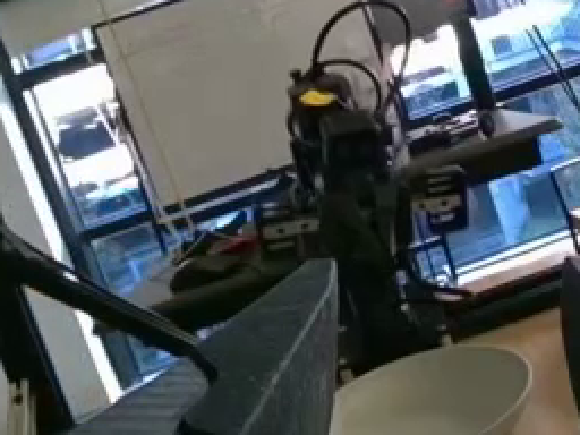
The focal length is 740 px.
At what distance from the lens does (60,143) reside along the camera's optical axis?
3.131 m

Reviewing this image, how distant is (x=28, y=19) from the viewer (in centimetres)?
306.6

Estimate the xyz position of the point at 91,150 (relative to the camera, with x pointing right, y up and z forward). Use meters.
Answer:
(-0.800, 0.280, 3.126)

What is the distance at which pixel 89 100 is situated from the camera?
121.98 inches

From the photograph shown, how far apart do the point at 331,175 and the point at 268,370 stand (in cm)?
56.4

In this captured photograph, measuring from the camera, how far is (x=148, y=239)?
3.156 m

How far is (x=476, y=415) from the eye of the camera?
1.940 feet

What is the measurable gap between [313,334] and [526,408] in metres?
0.545

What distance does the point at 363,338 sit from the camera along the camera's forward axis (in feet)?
2.527

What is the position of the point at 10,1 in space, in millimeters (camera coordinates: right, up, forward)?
(-1117, 878, 3058)

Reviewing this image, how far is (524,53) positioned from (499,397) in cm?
269.4

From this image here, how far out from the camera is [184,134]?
85.42 inches

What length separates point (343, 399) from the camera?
666 millimetres

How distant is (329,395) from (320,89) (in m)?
0.585

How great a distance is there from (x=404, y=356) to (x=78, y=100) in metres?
2.610

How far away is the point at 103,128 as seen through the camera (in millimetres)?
3112

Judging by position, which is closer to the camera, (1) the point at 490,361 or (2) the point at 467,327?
(1) the point at 490,361

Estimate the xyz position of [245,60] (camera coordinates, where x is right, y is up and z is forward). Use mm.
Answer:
(-121, 454, 2118)

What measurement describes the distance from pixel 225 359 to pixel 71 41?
3203 mm
